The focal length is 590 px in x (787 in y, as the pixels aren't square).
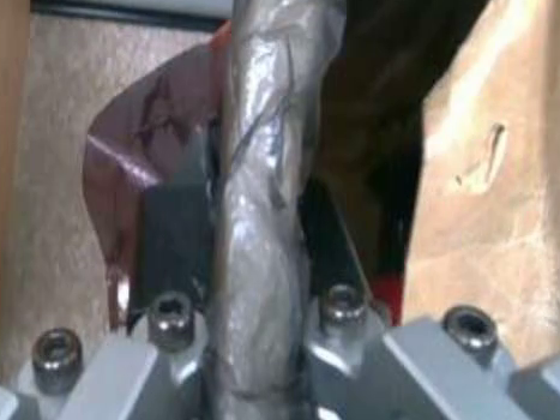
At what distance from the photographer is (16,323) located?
37.7 cm

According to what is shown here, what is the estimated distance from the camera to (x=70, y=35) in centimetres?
51.1

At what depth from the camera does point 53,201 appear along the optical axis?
425mm

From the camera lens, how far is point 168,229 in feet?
0.396

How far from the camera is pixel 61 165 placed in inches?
17.39

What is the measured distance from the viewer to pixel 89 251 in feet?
1.372

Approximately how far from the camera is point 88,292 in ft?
1.319

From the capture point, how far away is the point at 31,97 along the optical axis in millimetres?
463

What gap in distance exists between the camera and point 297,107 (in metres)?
0.107

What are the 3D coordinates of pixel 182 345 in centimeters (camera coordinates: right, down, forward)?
(-1.7, 1.7, 10.2)
